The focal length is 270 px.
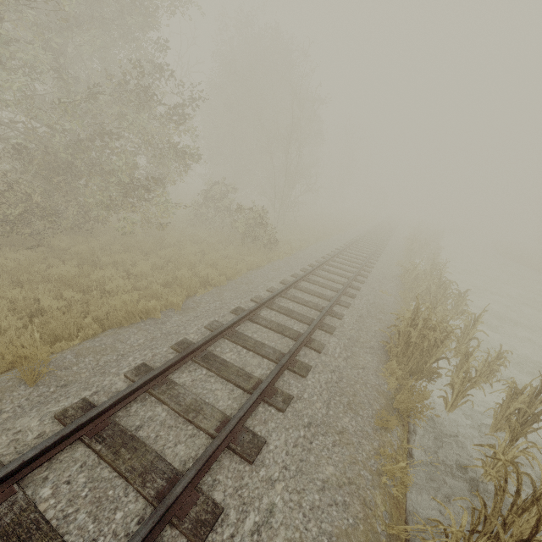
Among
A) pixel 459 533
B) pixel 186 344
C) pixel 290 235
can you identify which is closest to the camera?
pixel 459 533

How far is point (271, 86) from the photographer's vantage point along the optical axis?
27938mm

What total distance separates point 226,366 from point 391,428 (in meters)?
3.03

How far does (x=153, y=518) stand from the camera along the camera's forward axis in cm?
262

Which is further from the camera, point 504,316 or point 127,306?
point 504,316

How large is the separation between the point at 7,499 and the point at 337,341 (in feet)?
19.3

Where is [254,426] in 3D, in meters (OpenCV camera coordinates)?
(-0.25, 2.32, 4.04)

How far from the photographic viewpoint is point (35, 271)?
7586 millimetres

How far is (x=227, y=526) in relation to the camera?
287 cm

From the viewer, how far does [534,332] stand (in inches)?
491

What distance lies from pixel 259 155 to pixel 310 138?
7.14 meters

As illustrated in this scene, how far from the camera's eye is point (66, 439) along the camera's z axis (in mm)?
3277

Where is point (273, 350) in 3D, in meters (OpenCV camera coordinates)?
(0.05, 1.69, 5.78)

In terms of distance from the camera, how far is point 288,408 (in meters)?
4.47

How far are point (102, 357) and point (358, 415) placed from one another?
15.6ft

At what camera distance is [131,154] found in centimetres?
1059

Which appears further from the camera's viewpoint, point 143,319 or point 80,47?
point 80,47

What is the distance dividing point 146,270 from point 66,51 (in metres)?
9.68

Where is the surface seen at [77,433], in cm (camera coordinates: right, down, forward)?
(-242, 202, 338)

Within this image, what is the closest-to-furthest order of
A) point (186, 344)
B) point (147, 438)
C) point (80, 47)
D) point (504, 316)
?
point (147, 438) → point (186, 344) → point (80, 47) → point (504, 316)

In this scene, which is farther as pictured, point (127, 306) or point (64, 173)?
point (64, 173)

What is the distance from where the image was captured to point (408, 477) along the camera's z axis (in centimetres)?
434
